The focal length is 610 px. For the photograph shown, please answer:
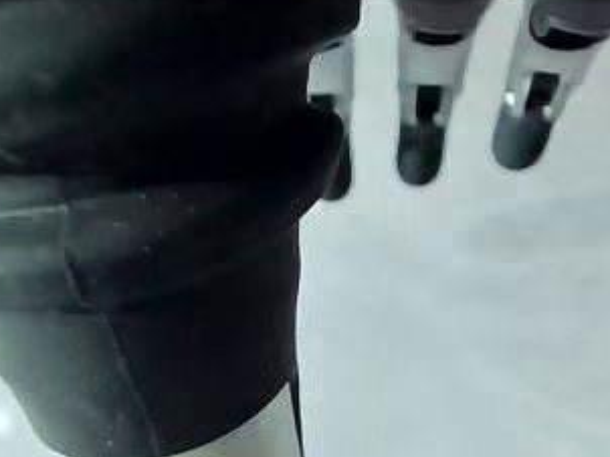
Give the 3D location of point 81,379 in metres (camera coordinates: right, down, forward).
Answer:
(-0.022, 0.015, 0.063)

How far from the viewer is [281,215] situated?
6.3 centimetres

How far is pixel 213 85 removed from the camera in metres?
0.054

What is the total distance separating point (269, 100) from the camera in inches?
2.31

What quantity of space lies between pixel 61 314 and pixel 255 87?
0.027 m

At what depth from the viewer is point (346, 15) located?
0.064m

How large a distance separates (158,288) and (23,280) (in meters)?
0.011

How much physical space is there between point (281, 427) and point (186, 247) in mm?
34

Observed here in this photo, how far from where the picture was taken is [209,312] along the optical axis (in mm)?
63

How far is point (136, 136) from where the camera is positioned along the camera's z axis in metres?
0.053

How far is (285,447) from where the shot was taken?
82 mm

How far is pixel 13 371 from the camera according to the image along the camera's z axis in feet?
0.213

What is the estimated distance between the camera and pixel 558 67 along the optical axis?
129mm

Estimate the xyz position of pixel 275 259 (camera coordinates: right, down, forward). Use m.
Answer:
(-0.003, 0.004, 0.068)

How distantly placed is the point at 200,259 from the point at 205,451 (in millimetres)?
26

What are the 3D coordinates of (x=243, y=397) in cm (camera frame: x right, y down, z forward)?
(-0.7, 2.0, 7.1)
